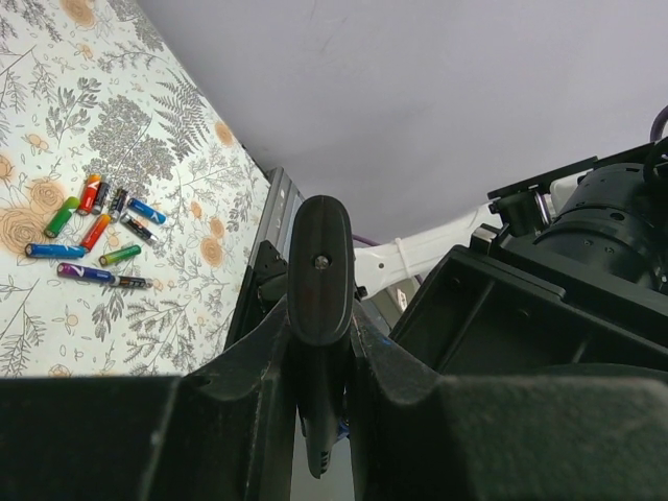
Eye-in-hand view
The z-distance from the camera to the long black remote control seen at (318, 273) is 0.09 m.
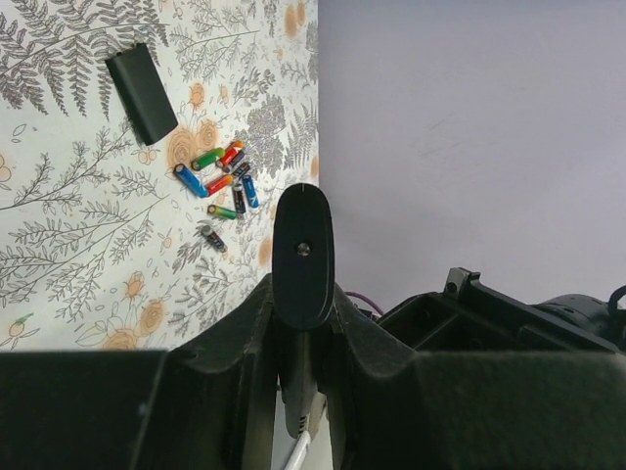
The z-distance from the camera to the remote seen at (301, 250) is 0.09 m.
